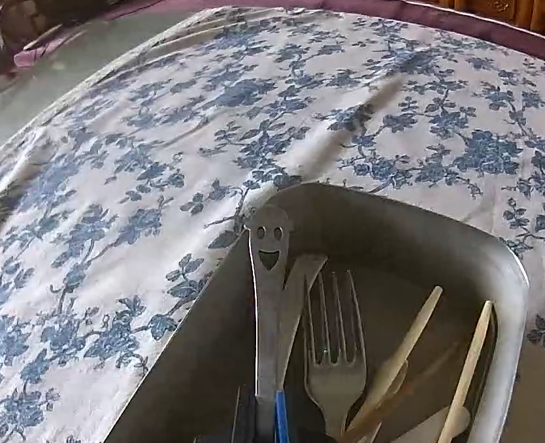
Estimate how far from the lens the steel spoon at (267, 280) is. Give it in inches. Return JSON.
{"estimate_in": 5.8}

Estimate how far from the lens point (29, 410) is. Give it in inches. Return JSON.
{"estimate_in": 7.0}

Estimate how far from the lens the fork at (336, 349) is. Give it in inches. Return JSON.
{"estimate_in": 6.5}

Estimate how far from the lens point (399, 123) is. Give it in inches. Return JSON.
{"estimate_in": 12.4}

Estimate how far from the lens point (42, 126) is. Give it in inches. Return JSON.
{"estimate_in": 16.5}

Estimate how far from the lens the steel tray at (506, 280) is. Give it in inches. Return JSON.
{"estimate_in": 6.0}

